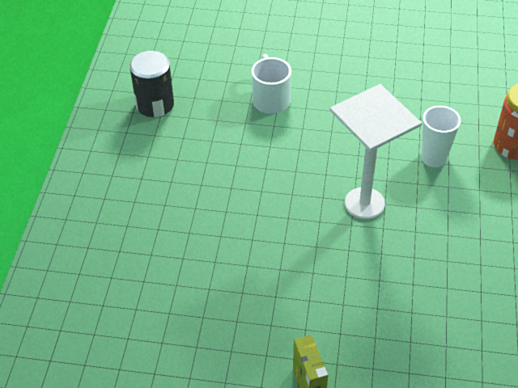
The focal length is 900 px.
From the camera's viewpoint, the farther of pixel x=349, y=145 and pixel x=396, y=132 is pixel x=349, y=145.
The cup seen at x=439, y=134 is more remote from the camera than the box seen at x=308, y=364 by 0.9 feet.
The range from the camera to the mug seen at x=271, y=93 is 5.6 feet.
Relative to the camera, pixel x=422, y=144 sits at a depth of 5.3 feet.
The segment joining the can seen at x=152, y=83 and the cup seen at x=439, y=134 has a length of 1.7 feet.
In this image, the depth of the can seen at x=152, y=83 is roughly 5.4 feet.
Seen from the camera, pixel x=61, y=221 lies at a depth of 5.2 feet.
